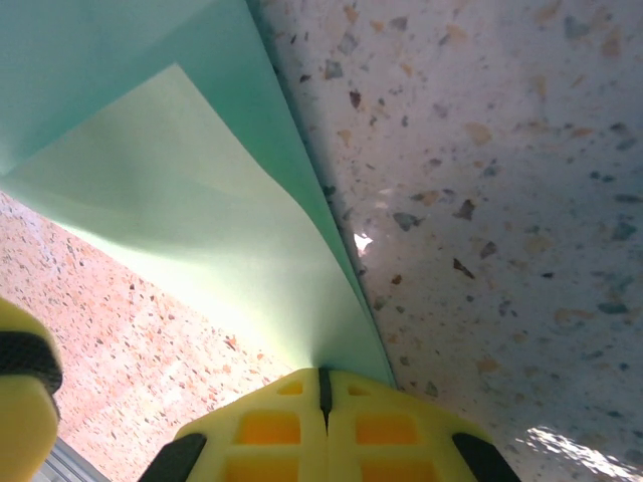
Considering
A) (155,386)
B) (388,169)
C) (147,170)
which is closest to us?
(388,169)

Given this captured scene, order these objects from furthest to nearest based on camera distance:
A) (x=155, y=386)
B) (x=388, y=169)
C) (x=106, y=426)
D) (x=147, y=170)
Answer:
(x=106, y=426)
(x=155, y=386)
(x=147, y=170)
(x=388, y=169)

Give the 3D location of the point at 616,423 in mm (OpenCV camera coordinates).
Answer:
(47, 28, 62)

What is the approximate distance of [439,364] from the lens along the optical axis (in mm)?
75

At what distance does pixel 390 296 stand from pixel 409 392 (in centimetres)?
2.3

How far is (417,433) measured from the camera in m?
0.07

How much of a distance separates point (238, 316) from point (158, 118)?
50mm

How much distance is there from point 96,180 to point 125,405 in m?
0.11

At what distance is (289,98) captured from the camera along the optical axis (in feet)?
0.22

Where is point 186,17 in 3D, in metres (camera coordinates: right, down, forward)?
(-0.023, -0.039, 0.067)

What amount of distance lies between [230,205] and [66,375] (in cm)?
17.2

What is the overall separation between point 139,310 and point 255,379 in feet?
0.15

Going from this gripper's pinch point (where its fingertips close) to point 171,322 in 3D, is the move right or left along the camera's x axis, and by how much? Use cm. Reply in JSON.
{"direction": "left", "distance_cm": 4.8}

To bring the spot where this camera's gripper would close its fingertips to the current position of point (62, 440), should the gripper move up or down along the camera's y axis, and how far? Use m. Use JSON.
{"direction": "down", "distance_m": 0.093}

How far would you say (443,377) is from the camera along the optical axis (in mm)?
76

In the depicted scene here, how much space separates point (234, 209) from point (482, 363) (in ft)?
0.18

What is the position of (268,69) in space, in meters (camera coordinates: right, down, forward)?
(-0.009, -0.029, 0.065)

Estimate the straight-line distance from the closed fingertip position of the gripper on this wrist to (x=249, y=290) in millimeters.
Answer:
30

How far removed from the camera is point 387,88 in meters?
0.06

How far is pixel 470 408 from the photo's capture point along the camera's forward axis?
2.97 inches

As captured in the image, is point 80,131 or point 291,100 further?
point 80,131

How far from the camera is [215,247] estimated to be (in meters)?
0.09

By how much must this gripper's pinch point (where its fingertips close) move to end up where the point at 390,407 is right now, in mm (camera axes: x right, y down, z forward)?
(11, -5, -22)

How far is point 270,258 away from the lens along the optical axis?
0.08 meters

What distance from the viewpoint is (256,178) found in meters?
0.07

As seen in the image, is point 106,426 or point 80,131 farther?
point 106,426

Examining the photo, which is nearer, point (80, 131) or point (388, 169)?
point (388, 169)
